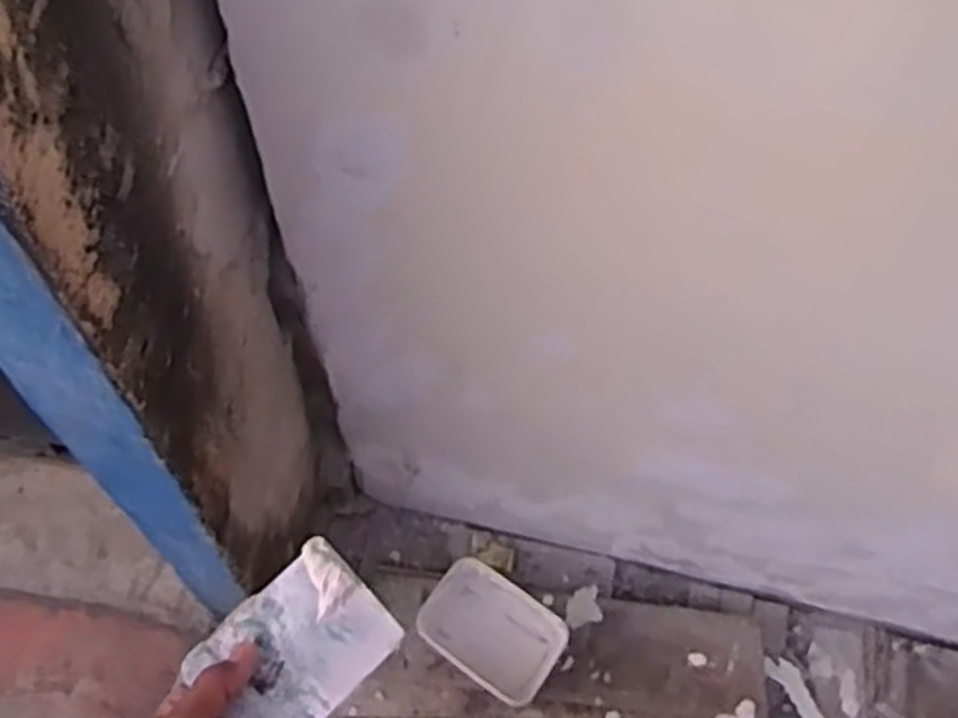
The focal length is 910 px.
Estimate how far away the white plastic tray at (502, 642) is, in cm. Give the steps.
Edges: (432, 590), (550, 674)
Real size ≈ 21.5 cm
Apparent size = √((550 - 432)² + (674 - 590)²) = 145 px
Distance = focal length · real size / apparent size = 910 · 21.5 / 145 = 134.9 cm
